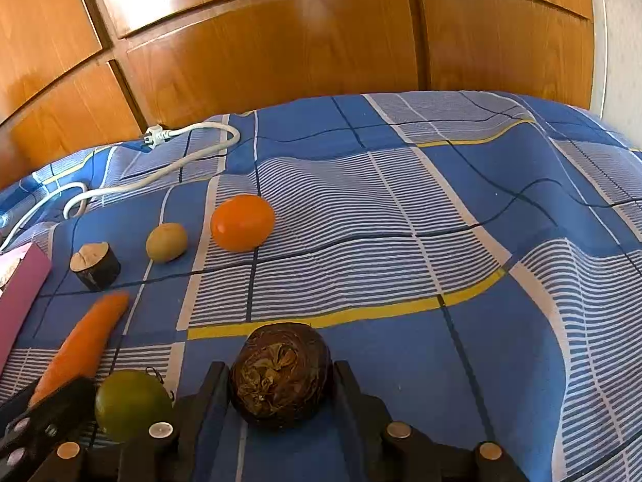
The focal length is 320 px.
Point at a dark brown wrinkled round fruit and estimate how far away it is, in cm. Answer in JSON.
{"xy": [279, 377], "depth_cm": 10.4}
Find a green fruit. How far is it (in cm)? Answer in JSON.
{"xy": [132, 401], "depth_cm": 10.9}
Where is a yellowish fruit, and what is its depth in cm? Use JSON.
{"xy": [167, 243], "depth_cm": 19.4}
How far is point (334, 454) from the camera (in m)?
0.102
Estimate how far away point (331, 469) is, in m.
0.098
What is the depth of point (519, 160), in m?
0.179
